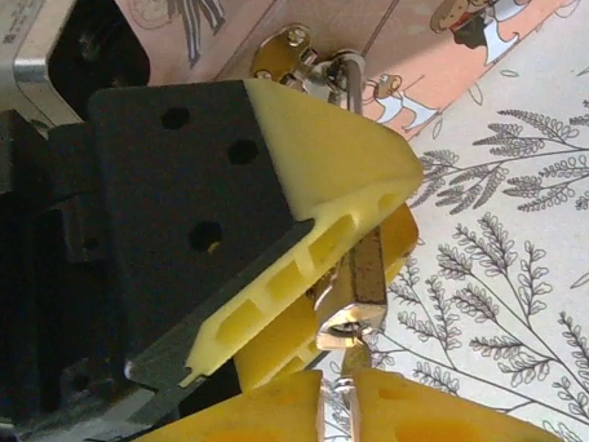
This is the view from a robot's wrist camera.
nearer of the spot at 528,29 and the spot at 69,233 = The spot at 69,233.
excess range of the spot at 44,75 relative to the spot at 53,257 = 3 centimetres.
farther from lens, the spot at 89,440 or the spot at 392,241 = The spot at 392,241.
